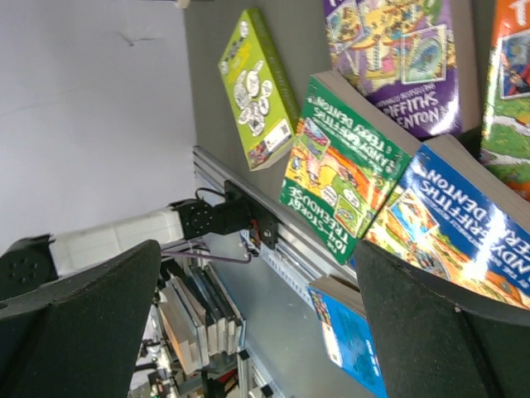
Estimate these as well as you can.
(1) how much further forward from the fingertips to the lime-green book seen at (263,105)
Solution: 324 mm
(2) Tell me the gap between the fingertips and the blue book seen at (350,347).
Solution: 342 mm
